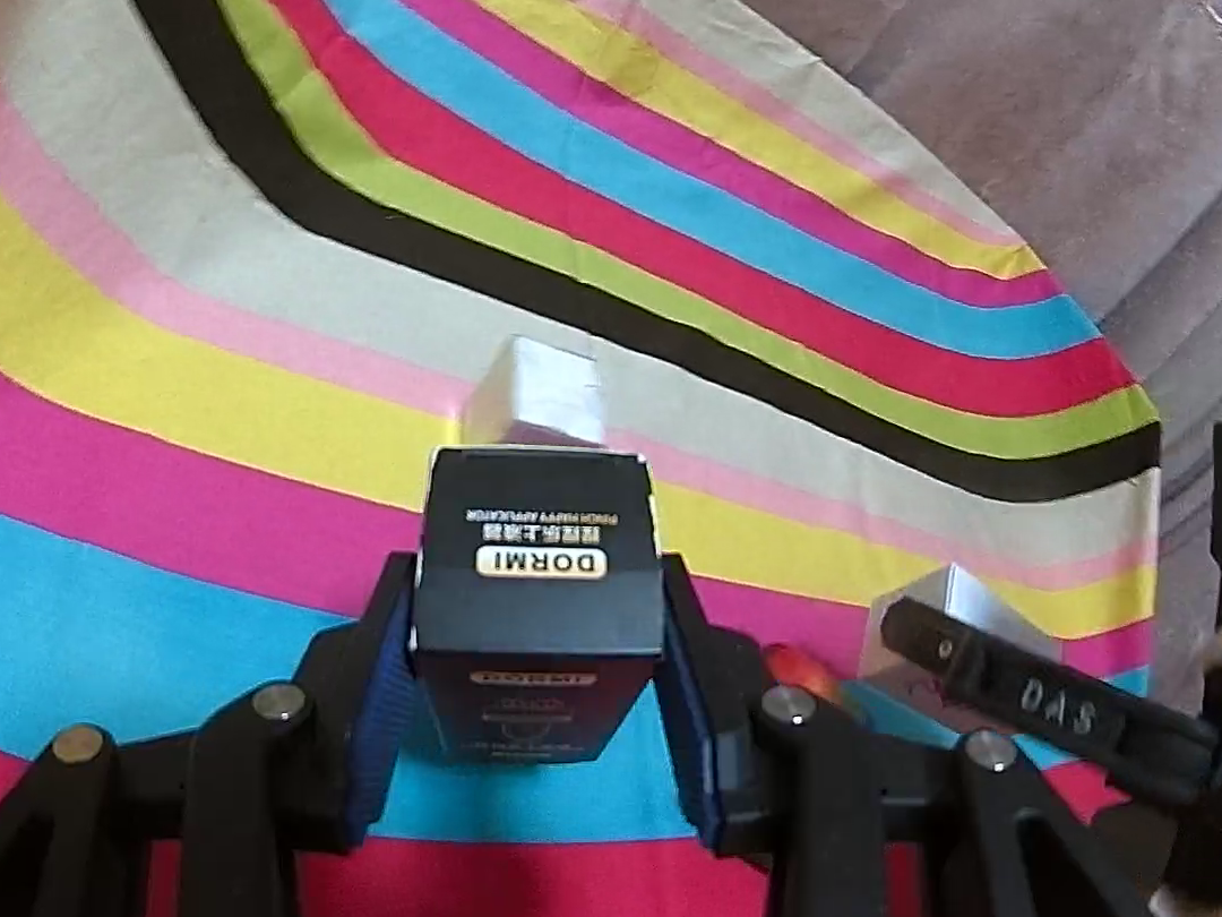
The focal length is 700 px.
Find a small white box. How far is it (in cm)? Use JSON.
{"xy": [541, 397], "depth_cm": 21.7}
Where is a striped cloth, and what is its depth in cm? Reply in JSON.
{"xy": [75, 363], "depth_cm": 18.1}
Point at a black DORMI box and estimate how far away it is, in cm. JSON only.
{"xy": [539, 579], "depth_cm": 10.5}
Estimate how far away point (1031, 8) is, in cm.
42.8
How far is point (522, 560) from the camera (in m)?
0.106
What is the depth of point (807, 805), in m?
0.059
